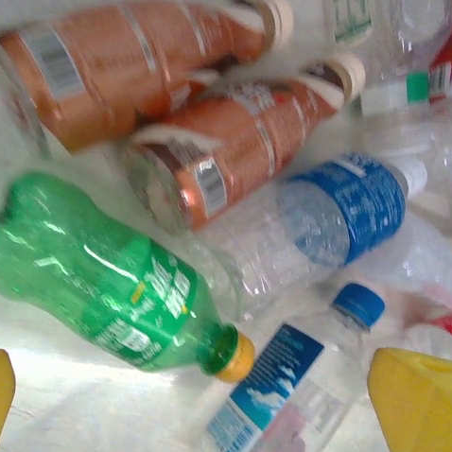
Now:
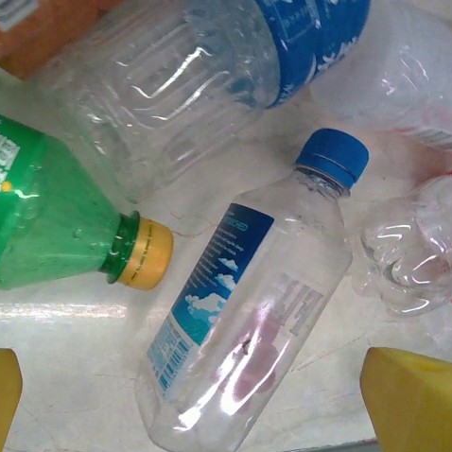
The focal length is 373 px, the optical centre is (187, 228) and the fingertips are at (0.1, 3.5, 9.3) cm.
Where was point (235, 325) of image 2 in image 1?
[284, 419]
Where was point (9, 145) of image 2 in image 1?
[185, 280]
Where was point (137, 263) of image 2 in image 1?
[233, 364]
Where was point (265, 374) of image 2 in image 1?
out of view
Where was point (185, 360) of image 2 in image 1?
[250, 441]
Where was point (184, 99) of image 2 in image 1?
[285, 260]
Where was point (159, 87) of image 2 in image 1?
[272, 252]
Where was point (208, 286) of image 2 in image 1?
[270, 386]
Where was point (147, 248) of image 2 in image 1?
[241, 354]
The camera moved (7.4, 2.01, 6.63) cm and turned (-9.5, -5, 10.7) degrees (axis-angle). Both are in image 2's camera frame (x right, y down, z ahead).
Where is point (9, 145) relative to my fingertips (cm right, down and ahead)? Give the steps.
Match in image 1: (185, 280)
Lens distortion: small
Corrected for the turn = (185, 280) rotated by (9.5, 5, -10.7) degrees = (221, 215)
Shift in x = 221 - 9 = 212 px
Pixels from centre = 221 - 187 = 34 px
Depth = (focal length * move right - pixels from centre * move ahead) / shift = (373 * 7.4 - 34 * 6.63) / 212 = (2760.2 - 225.42) / 212 = 2534.78 / 212 = 12.0 cm
Right of the camera = (x - centre x) * depth / focal length = (9 - 187) * 12.0 / 373 = -5.7 cm
Down from the camera = (y - centre y) * depth / focal length = (145 - 228) * 12.0 / 373 = -2.7 cm
From the fingertips = (right, down, depth) - fingertips = (-5.7, -2.7, 12.0) - (0.1, 3.5, 9.3) = (-5.8, -6.2, 2.7) cm
Between the fingers? no
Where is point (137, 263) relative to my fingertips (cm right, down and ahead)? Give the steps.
Match in image 1: (233, 364)
Lens distortion: small
Corrected for the turn = (233, 364) rotated by (9.5, 5, -10.7) degrees = (282, 286)
Shift in x = 282 - 137 = 145 px
Pixels from centre = 282 - 187 = 95 px
Depth = (focal length * move right - pixels from centre * move ahead) / shift = (373 * 7.4 - 95 * 6.63) / 145 = (2760.2 - 629.85) / 145 = 2130.35 / 145 = 14.7 cm
Right of the camera = (x - centre x) * depth / focal length = (137 - 187) * 14.7 / 373 = -2.0 cm
Down from the camera = (y - centre y) * depth / focal length = (263 - 228) * 14.7 / 373 = 1.4 cm
From the fingertips = (right, down, depth) - fingertips = (-2.0, 1.4, 14.7) - (0.1, 3.5, 9.3) = (-2.1, -2.1, 5.4) cm
Between the fingers? no
